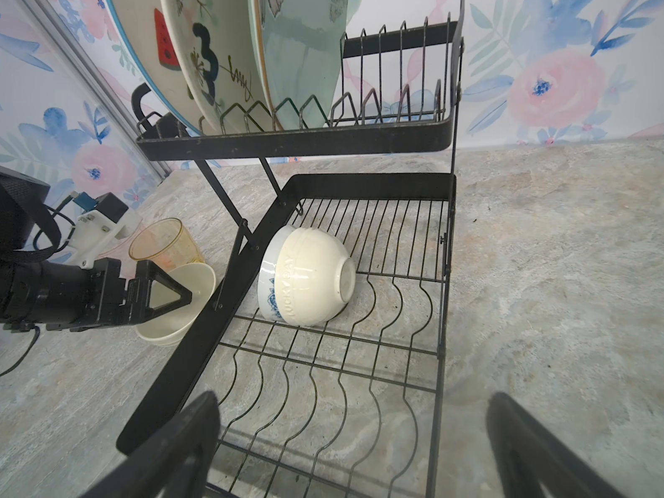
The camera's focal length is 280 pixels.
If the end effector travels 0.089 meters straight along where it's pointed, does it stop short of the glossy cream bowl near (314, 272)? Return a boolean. True
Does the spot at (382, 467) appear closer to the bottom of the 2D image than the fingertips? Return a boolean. True
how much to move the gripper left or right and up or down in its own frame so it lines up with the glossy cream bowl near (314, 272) 1.5 inches left; 2.6 inches down
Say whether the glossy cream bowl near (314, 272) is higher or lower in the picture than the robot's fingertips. Higher
